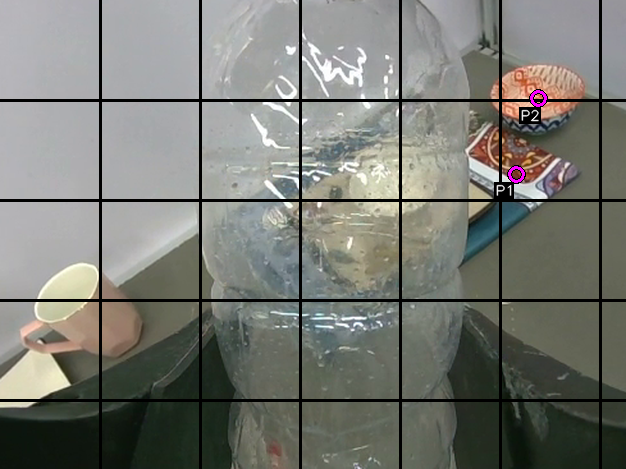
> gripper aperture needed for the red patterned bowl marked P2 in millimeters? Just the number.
116
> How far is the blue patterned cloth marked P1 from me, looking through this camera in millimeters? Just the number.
644
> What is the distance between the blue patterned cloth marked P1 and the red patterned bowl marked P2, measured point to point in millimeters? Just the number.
129
